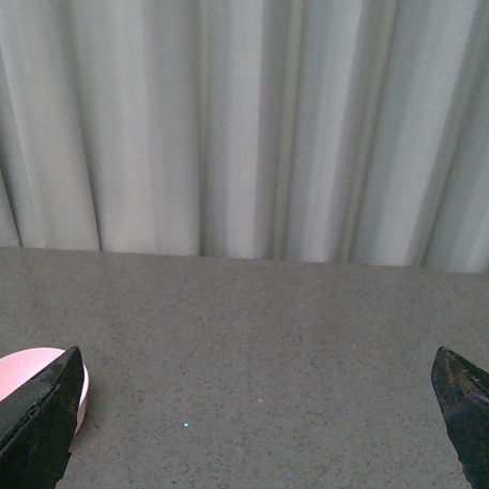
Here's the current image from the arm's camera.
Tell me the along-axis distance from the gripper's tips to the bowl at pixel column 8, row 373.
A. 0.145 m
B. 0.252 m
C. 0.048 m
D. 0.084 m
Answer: B. 0.252 m
